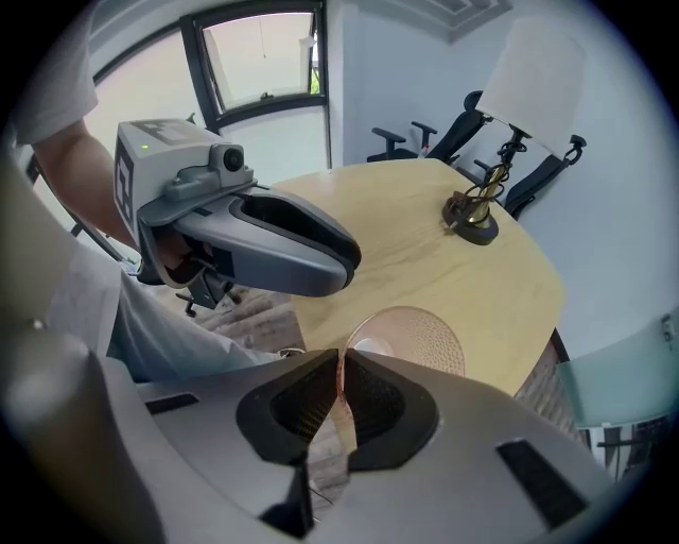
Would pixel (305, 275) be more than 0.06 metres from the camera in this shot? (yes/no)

yes

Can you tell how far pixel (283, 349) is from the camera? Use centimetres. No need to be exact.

approx. 75 centimetres

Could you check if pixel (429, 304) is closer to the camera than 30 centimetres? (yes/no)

yes

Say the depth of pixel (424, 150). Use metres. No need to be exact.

approx. 0.90 metres

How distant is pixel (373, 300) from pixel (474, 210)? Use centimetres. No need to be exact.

approx. 25 centimetres

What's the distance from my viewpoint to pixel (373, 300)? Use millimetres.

approx. 207 millimetres

